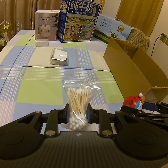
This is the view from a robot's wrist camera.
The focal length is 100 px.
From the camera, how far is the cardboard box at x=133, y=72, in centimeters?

29.4

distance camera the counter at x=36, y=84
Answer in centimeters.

29.4

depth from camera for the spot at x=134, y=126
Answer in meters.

0.063

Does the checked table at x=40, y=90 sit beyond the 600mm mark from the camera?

no

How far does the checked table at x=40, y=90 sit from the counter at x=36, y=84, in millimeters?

31

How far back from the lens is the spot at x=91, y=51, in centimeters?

52.7

